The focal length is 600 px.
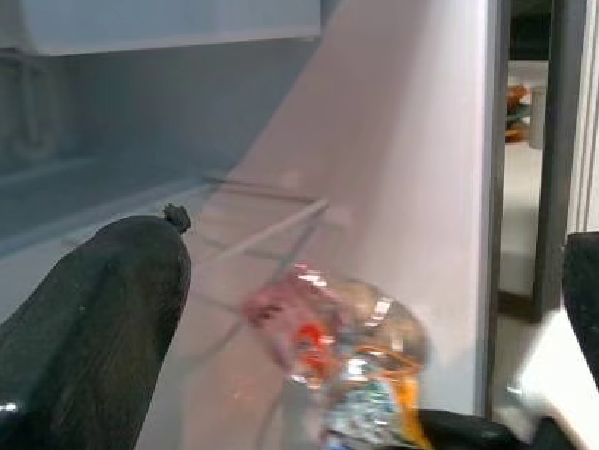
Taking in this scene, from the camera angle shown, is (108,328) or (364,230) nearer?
(108,328)

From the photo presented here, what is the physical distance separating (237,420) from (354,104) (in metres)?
0.24

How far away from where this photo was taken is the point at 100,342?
0.223 ft

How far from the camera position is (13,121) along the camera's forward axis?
466mm

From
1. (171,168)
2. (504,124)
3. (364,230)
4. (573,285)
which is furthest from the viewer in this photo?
(171,168)

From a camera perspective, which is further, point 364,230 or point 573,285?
point 364,230

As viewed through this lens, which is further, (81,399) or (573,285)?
(573,285)

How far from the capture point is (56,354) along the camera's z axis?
6.2 centimetres

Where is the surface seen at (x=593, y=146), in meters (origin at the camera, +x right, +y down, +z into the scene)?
(0.137, -0.036, 0.269)

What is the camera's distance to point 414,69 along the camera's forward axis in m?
0.31

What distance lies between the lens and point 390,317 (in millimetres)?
339

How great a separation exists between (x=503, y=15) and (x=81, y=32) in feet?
0.63

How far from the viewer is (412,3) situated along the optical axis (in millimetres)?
296

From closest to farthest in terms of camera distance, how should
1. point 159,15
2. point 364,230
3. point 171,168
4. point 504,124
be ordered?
point 159,15
point 504,124
point 364,230
point 171,168

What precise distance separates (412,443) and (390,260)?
0.11 m

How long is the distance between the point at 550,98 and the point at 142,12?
189 mm

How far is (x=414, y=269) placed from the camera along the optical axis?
34.2cm

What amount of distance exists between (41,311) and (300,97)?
11.49 inches

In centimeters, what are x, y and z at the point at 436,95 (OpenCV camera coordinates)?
(7.1, -6.7, 30.5)

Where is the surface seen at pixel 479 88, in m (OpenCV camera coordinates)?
(0.091, -0.069, 0.292)

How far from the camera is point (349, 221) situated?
35.5 cm

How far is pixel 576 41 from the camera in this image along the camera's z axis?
258 mm

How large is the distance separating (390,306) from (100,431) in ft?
0.95
